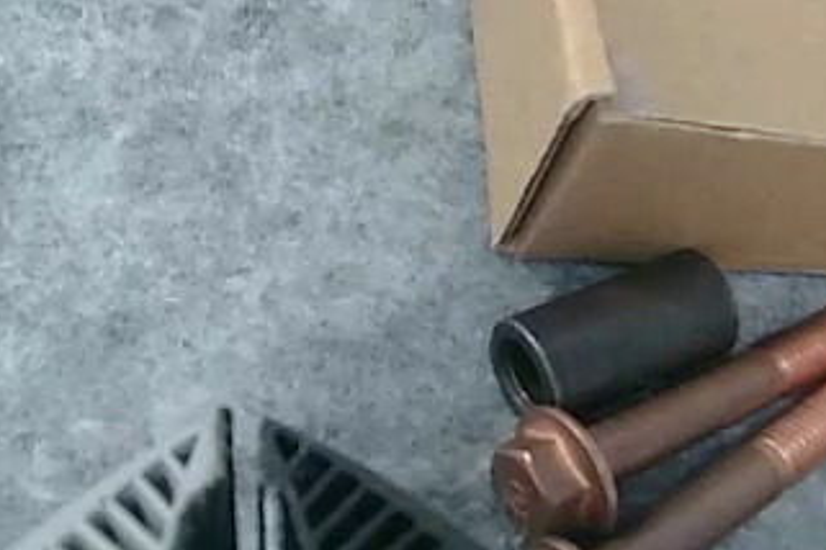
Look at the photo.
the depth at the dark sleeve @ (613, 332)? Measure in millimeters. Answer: 171 millimeters, roughly.
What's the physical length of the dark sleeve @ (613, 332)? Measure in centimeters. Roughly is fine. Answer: Approximately 4 centimeters.
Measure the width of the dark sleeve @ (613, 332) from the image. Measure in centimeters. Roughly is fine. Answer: roughly 2 centimeters
